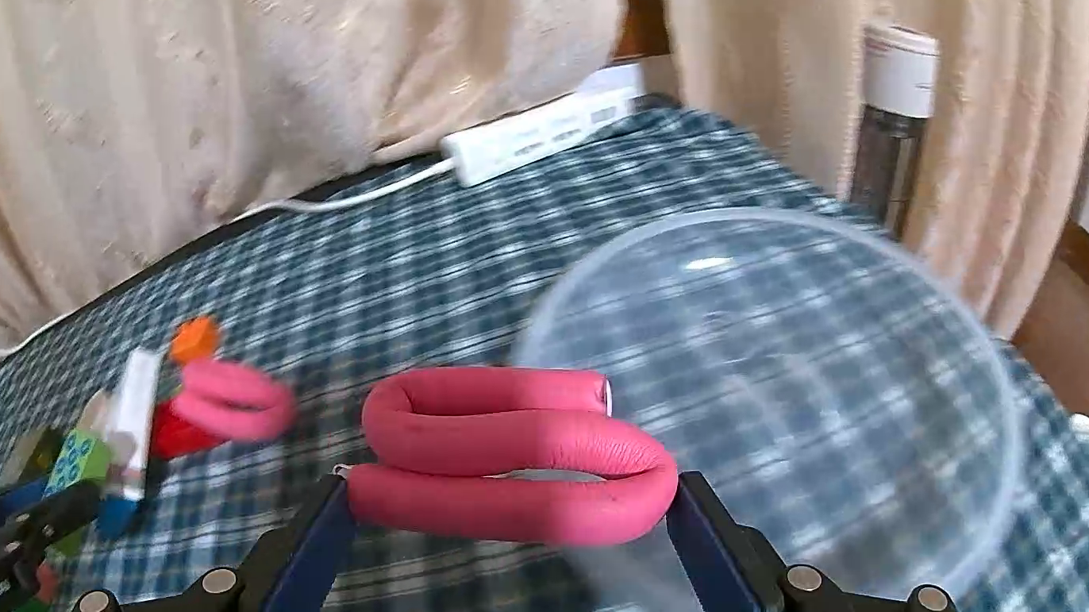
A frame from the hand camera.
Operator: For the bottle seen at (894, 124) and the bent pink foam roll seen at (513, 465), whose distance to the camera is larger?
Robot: The bottle.
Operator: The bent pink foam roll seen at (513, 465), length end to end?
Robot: 7.2 cm.
